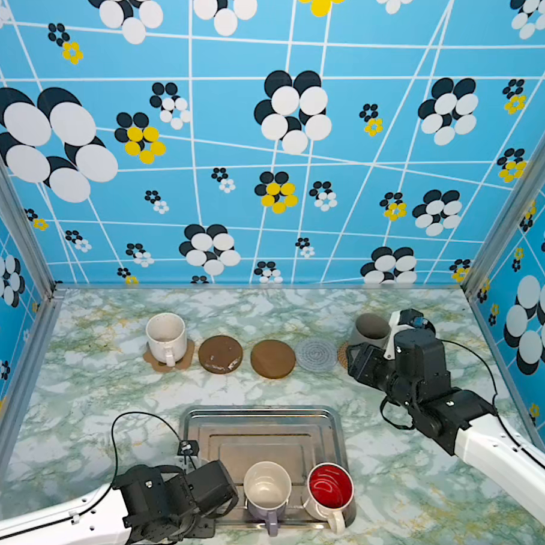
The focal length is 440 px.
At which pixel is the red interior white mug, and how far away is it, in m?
(331, 486), 0.860 m
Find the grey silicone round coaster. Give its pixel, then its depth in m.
(315, 355), 1.076 m
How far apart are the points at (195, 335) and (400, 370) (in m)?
0.574
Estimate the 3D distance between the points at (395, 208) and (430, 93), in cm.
26.9
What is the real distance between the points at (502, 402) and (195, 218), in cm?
83.8
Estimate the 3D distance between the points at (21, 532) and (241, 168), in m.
0.827
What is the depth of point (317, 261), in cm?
121.5
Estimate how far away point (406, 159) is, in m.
0.983
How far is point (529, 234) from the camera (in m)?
1.036
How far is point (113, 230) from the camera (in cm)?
113.7
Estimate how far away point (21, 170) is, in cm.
98.2
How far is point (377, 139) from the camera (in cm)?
94.7
